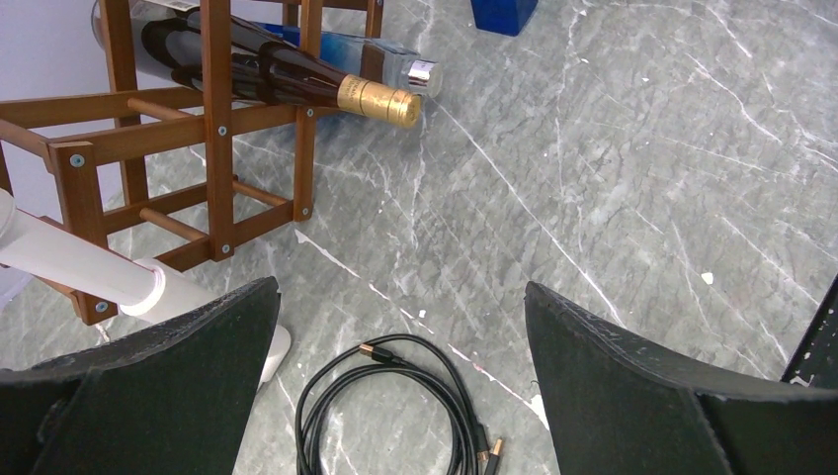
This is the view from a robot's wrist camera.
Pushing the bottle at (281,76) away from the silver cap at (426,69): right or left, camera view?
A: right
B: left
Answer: B
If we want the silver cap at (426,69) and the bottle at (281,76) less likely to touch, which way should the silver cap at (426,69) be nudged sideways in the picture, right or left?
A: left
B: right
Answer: B
